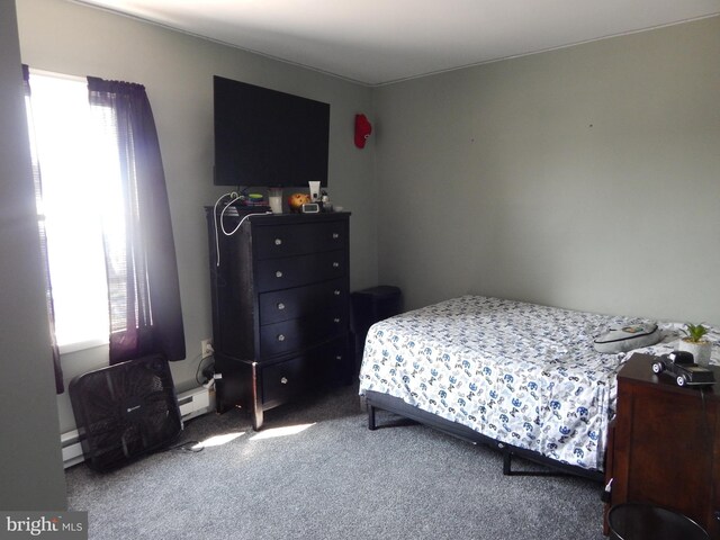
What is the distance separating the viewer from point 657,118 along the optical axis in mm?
3090

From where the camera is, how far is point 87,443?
2.65 metres

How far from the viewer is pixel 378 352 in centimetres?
302

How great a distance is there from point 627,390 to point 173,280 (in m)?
2.42

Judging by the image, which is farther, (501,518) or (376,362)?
(376,362)

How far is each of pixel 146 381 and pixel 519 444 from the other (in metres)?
2.09

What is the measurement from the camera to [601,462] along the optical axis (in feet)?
7.13

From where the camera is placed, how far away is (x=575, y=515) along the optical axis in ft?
7.20

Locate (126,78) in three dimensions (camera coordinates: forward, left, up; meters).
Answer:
(2.79, 1.31, 1.07)

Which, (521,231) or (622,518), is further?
(521,231)

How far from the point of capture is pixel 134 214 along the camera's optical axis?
2818 mm

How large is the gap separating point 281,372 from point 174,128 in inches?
64.8

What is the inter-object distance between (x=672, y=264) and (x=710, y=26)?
1.39 meters

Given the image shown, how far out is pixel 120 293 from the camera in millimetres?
2805

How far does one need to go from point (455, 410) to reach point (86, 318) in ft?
6.91

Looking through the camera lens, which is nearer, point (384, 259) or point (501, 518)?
point (501, 518)

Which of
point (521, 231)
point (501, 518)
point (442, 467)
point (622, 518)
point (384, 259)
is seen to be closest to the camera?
point (622, 518)

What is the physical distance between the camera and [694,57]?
115 inches

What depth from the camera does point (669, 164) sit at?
3074 millimetres

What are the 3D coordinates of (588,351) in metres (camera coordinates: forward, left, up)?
(2.62, -1.20, -0.43)

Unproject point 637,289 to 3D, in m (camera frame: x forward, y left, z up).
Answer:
(3.25, -1.81, -0.13)

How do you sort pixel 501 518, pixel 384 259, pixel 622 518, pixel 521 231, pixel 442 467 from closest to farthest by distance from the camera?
pixel 622 518
pixel 501 518
pixel 442 467
pixel 521 231
pixel 384 259

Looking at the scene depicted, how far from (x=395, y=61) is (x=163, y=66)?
1630mm
